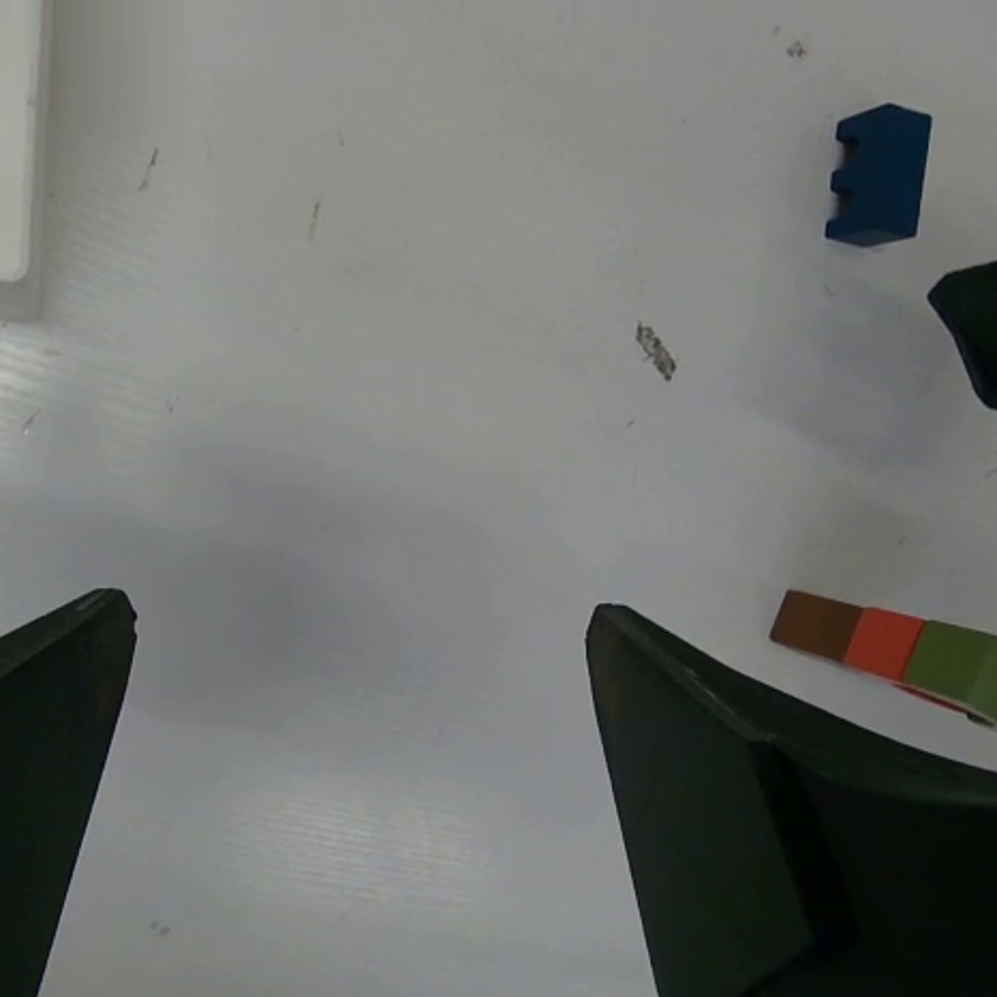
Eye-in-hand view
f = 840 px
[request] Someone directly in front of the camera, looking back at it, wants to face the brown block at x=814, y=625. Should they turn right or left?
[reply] Left.
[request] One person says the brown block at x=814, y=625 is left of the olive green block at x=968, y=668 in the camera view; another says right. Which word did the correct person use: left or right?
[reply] Left.
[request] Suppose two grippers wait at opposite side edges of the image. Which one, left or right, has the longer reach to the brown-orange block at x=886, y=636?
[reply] Left.
